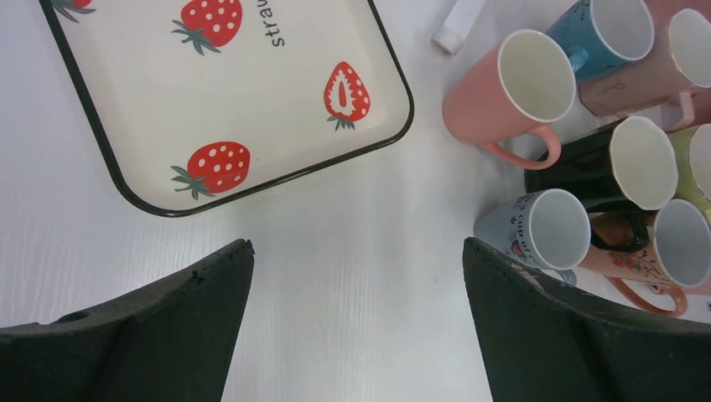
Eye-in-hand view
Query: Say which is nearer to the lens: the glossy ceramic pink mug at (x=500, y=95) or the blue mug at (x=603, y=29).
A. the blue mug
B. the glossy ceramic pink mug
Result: B. the glossy ceramic pink mug
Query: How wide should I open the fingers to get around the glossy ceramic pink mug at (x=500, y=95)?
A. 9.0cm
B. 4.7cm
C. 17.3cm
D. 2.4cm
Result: A. 9.0cm
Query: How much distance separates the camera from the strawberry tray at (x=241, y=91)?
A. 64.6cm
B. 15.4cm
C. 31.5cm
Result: C. 31.5cm
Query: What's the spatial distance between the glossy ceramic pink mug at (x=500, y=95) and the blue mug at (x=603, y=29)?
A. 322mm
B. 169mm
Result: B. 169mm
